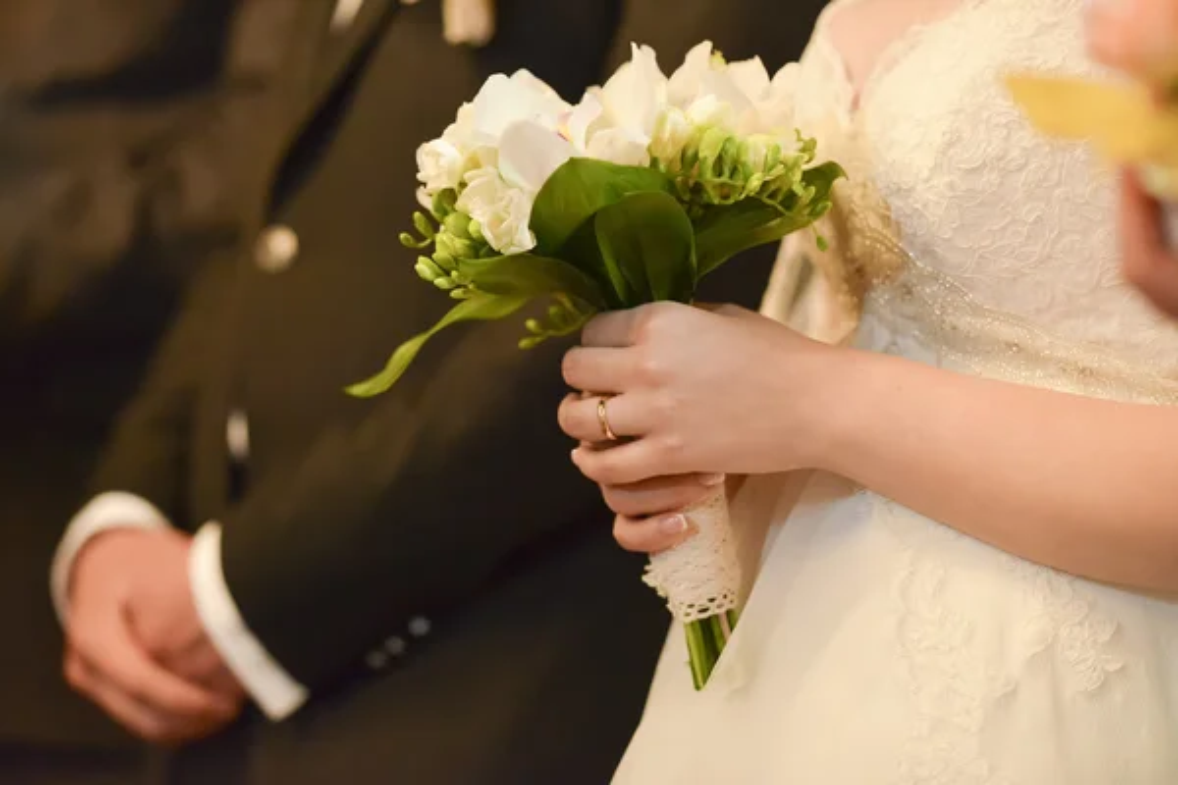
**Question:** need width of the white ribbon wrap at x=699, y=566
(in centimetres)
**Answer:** My estimate is 3.6 cm.

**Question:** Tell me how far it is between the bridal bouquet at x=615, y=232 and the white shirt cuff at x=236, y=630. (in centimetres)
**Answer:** Roughly 34.9 cm in a straight line.

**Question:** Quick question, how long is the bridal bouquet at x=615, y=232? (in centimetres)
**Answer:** I'd put the bridal bouquet at x=615, y=232 at 22.5 cm.

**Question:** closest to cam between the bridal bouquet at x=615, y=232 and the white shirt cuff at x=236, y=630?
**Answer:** Going with the bridal bouquet.

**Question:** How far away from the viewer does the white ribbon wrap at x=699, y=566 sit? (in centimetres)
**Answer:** Depth: 76.2 cm.

